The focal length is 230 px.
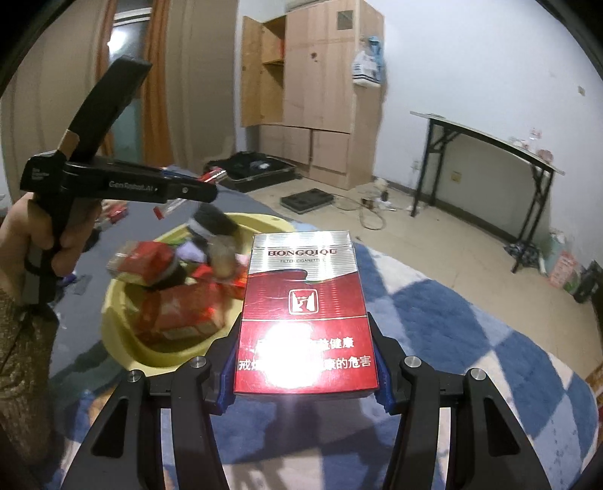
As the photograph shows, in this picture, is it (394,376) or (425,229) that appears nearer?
(394,376)

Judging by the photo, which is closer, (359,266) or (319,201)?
(359,266)

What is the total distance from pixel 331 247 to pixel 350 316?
1.69 inches

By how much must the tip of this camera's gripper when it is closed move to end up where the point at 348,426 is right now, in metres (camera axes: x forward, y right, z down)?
(0.022, 0.034, 0.099)

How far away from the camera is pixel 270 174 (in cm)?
169.6

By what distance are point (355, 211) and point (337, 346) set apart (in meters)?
1.429

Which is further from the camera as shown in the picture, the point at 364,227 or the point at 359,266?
the point at 364,227

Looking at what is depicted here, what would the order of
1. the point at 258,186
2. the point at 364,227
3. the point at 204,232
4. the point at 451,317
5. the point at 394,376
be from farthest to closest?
the point at 258,186, the point at 364,227, the point at 204,232, the point at 451,317, the point at 394,376

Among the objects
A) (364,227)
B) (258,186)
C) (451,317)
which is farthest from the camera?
(258,186)

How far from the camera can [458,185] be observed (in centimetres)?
142.9

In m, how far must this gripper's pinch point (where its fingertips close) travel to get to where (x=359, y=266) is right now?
0.188

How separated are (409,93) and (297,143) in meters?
1.034

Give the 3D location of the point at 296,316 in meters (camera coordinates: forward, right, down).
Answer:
(0.102, -0.004, 0.025)

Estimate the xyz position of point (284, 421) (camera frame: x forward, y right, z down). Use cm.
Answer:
(16.0, -1.7, 13.5)

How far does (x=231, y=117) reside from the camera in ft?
6.285

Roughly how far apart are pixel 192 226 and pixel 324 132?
64.00 inches

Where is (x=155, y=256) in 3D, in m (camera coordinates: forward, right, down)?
(0.217, -0.163, -0.004)

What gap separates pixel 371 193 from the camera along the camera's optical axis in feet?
5.592

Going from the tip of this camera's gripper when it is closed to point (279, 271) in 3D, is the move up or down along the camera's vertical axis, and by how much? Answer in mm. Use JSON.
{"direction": "up", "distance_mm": 30}

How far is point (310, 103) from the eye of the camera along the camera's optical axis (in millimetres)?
1532

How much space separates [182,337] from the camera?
190 millimetres

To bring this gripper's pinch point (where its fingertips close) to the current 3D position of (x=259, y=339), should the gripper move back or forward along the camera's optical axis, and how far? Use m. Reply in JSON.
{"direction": "back", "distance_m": 0.035}

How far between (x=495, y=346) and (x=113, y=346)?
15.62 inches

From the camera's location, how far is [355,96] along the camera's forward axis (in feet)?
4.259

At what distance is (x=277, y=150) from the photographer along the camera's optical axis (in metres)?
2.000

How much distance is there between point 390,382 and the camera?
0.233 feet

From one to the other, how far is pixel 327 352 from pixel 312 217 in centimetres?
129.9
